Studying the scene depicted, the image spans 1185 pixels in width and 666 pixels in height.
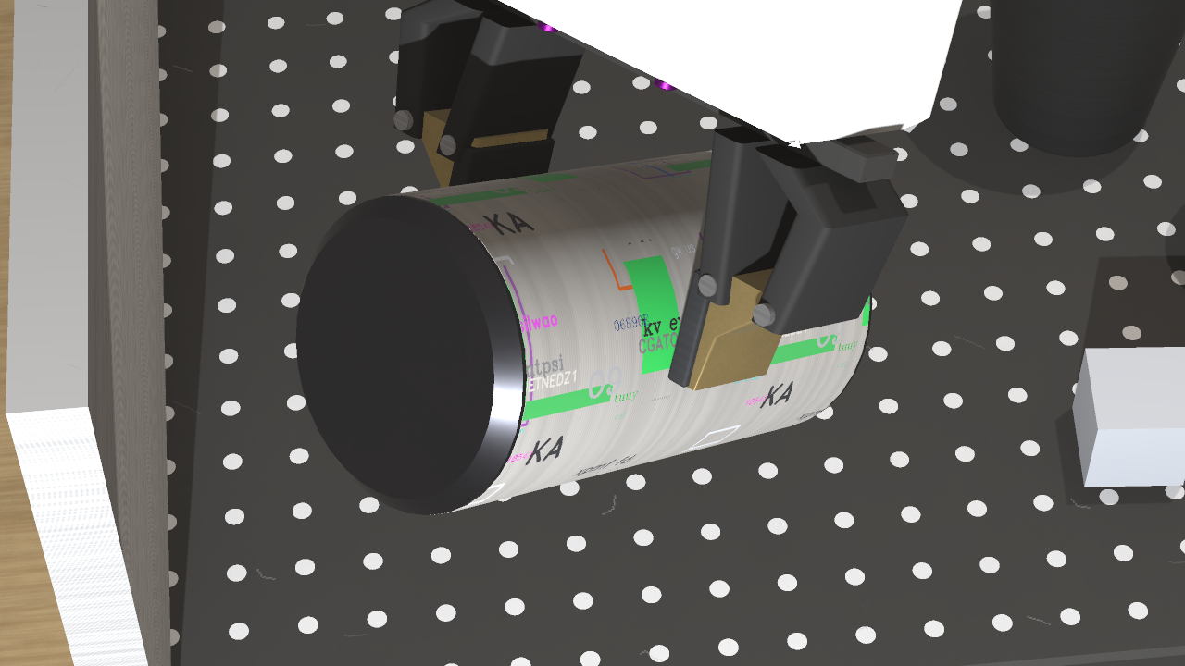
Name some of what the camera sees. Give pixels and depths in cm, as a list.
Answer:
- can (530,337): 57.8 cm

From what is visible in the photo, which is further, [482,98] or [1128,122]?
[1128,122]

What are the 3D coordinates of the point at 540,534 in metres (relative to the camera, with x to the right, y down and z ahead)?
(-0.016, 0.063, 0.915)

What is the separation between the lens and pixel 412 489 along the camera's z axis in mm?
597

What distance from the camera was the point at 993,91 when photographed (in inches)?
40.06

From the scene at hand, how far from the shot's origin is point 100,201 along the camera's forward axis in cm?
78.9

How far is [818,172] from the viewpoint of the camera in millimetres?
583

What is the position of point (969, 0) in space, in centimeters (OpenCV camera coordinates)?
(13.6, -12.0, 105.4)

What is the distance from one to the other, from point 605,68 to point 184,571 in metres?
0.247

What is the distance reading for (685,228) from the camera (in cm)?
62.2

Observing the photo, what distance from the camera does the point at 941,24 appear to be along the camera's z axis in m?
0.586

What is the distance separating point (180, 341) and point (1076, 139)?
0.310m

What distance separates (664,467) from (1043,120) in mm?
186

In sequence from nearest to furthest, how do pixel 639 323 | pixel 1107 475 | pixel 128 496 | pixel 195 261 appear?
pixel 639 323
pixel 128 496
pixel 1107 475
pixel 195 261

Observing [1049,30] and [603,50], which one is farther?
[1049,30]

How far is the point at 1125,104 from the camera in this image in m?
0.985

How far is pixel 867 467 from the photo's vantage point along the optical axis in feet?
3.052

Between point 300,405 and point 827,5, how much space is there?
1.377 feet
